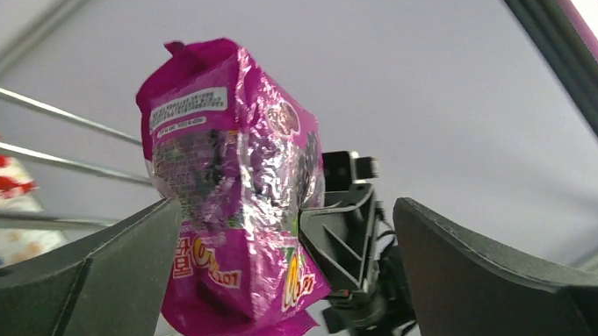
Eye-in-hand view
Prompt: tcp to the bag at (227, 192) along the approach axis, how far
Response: 20 millimetres more.

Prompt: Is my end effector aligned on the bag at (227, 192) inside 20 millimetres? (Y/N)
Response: N

